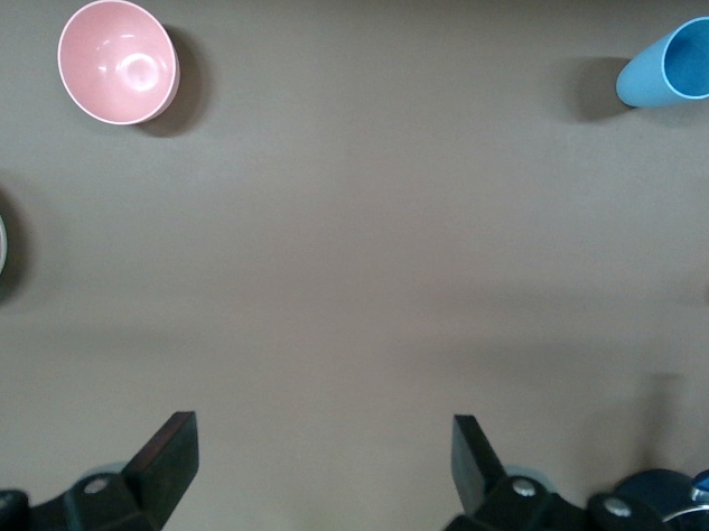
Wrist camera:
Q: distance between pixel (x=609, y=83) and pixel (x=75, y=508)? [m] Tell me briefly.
Straight-line distance, pixel (x=609, y=83) to pixel (x=75, y=508): 0.649 metres.
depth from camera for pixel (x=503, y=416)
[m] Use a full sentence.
Pixel (x=503, y=416) appears at a camera distance of 0.612 metres.
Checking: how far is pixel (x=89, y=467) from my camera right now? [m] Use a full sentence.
The estimated depth of pixel (x=89, y=467) from the camera is 0.639 metres.
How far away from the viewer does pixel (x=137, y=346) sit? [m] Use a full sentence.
From where the picture was taken, pixel (x=137, y=346) is about 0.607 metres away.
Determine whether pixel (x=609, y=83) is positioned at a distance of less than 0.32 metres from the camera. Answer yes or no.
no
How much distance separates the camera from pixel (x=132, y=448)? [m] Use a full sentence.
Pixel (x=132, y=448) sits 0.633 metres from the camera.
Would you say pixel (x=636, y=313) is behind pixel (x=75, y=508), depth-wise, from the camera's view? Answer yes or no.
yes
